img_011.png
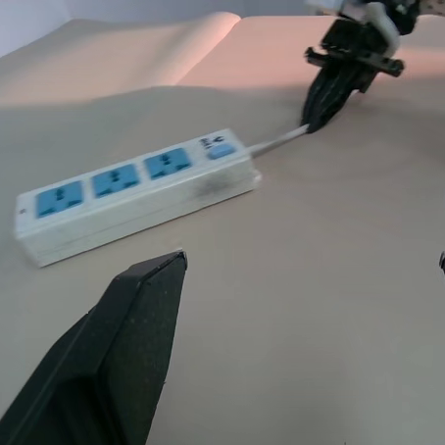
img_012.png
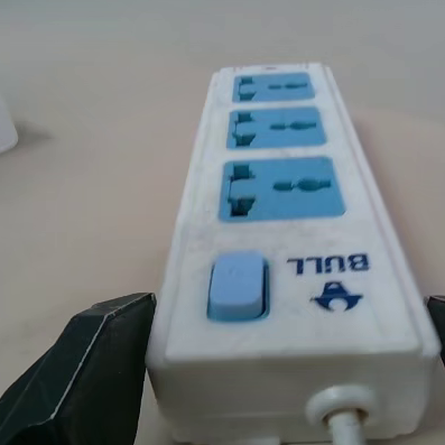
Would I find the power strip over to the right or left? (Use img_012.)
right
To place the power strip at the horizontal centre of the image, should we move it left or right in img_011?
right
